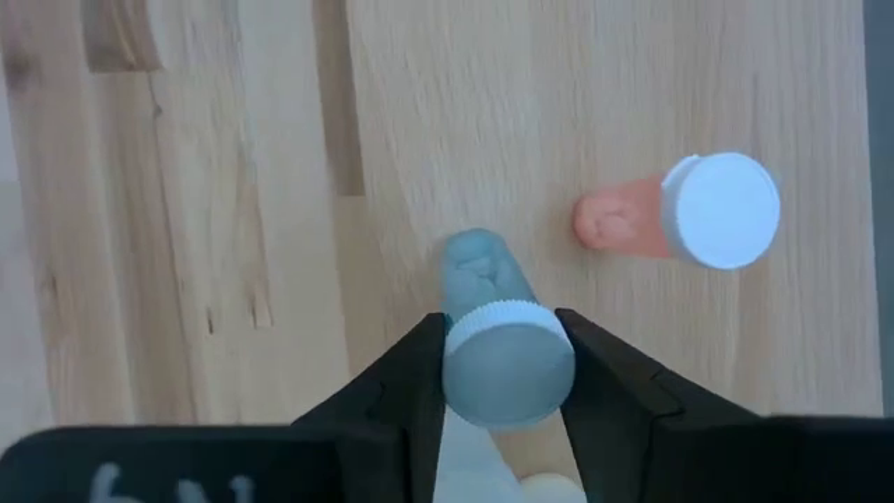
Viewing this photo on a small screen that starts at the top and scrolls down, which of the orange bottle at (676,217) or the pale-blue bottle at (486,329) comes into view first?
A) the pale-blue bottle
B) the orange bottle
B)
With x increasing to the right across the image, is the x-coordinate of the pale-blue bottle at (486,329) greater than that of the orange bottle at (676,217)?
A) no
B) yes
A)
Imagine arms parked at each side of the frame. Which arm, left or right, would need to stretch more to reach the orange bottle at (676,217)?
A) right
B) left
B)
